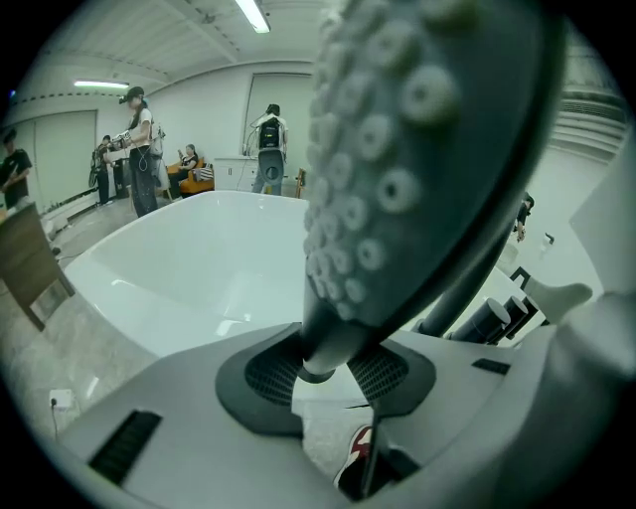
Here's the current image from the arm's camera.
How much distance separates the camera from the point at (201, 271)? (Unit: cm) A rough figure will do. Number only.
56
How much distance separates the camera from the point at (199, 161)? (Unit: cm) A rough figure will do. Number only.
223
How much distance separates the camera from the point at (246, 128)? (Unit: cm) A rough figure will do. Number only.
226
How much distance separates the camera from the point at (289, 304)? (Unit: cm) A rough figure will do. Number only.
73
